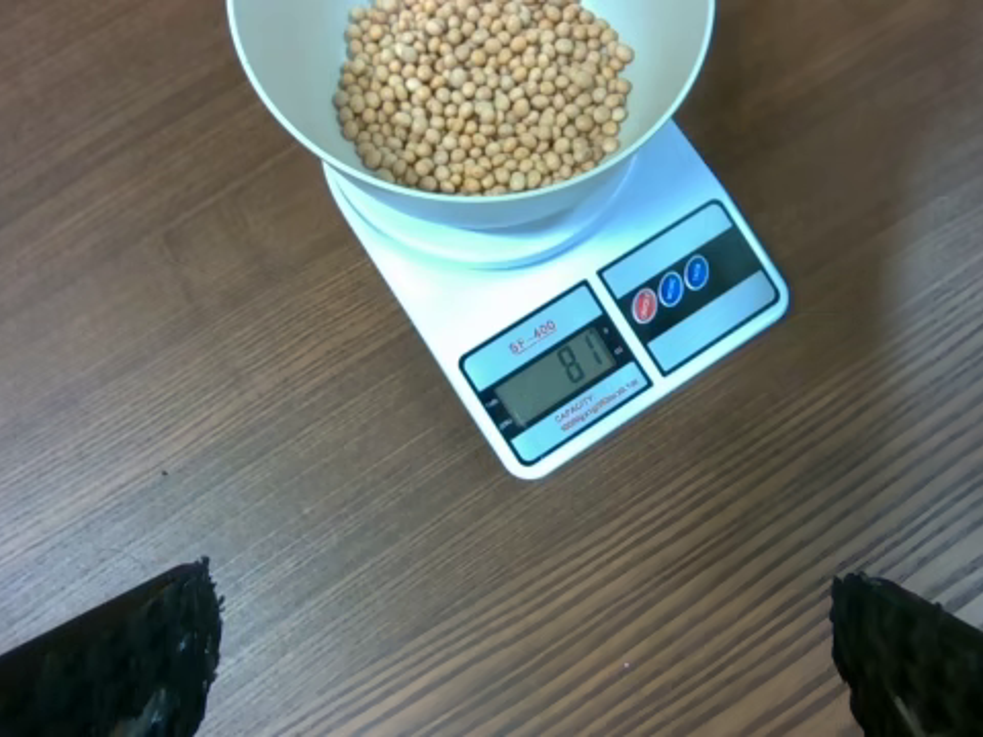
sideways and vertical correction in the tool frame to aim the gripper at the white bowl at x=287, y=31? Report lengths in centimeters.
left: 9 and up: 8

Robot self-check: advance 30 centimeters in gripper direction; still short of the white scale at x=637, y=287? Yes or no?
No

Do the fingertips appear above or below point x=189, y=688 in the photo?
Above

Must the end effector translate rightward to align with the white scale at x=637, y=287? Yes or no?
Yes

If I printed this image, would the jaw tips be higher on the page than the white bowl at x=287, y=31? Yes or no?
No

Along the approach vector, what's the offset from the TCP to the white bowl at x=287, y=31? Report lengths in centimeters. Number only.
20

